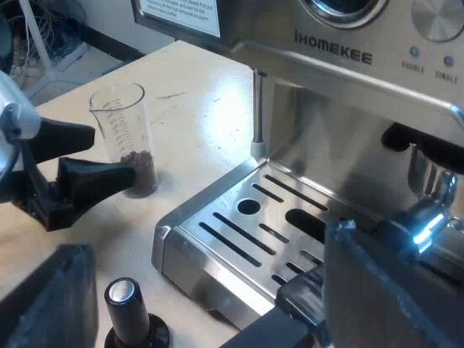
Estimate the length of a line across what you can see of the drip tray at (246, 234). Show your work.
Physical size ≈ 13.4 cm
Edge pixels: (192, 299), (294, 178)
Apparent size = √((294 − 192)² + (299 − 178)²) = 158 px
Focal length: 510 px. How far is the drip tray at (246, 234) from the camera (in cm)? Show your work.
Depth = focal length × physical size ÷ apparent size = 510 × 13.4 ÷ 158 = 43.3 cm
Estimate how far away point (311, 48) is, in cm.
22.4
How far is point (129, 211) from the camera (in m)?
0.52
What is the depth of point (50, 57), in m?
2.40
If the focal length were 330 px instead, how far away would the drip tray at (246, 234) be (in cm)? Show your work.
Depth = focal length × physical size ÷ apparent size = 330 × 13.4 ÷ 158 = 28.0 cm
